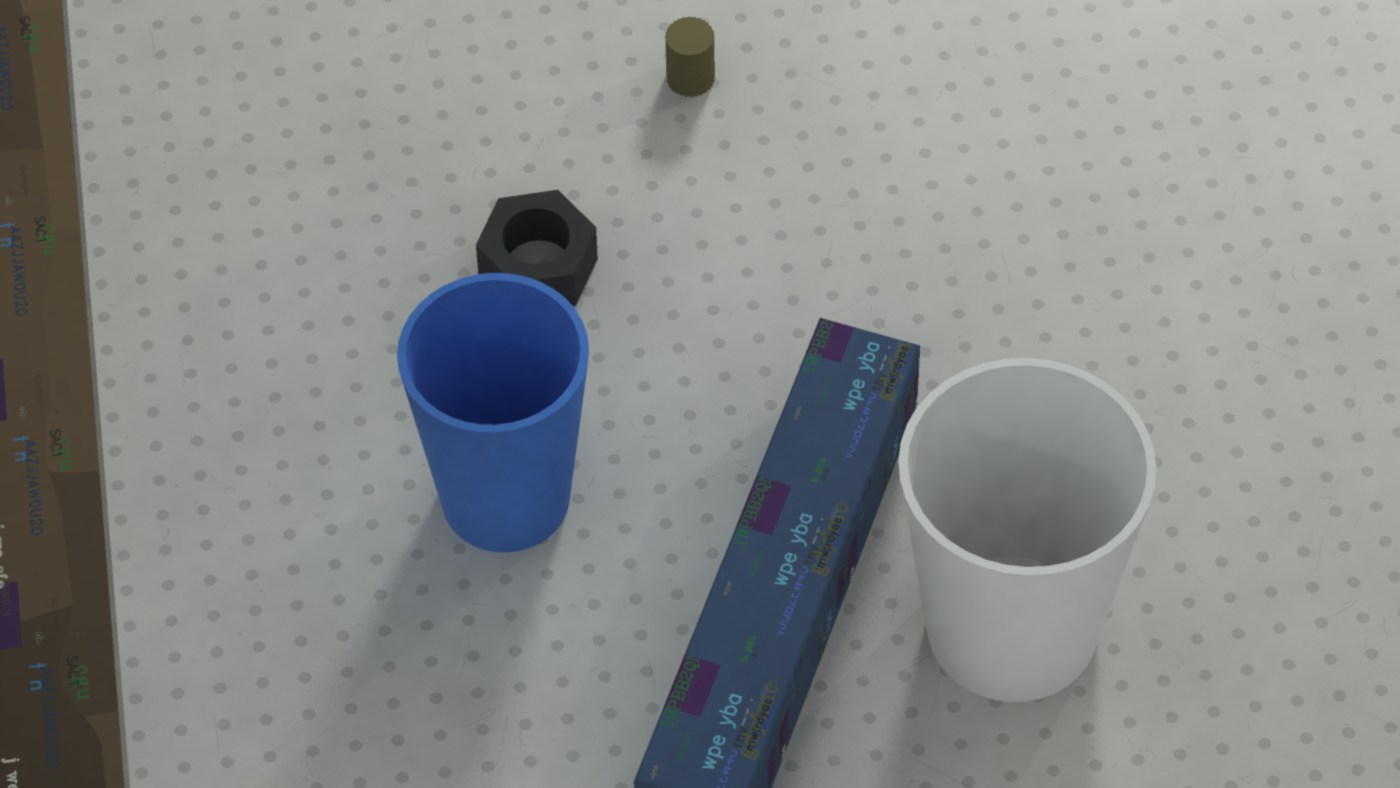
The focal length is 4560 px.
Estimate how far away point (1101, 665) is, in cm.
158.1
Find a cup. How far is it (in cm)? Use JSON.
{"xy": [1022, 503], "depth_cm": 157.8}
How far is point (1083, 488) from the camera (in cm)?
155.8
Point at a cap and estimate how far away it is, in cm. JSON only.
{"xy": [690, 56], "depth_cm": 169.8}
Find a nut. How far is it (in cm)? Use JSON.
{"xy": [540, 225], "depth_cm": 167.5}
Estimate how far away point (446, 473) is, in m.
1.567
